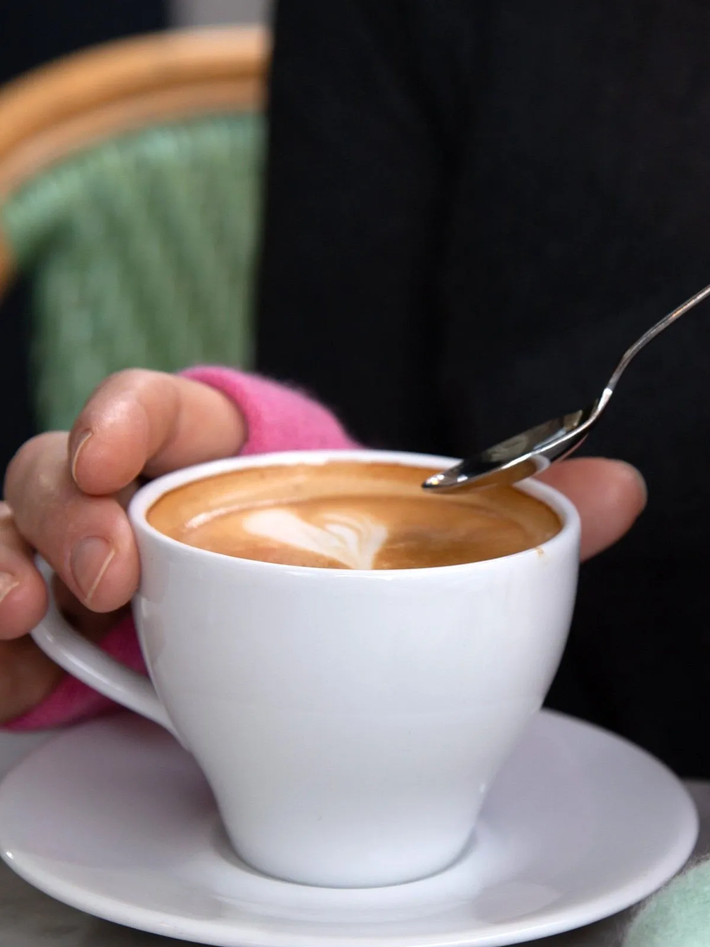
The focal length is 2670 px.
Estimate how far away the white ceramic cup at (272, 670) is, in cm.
52.1
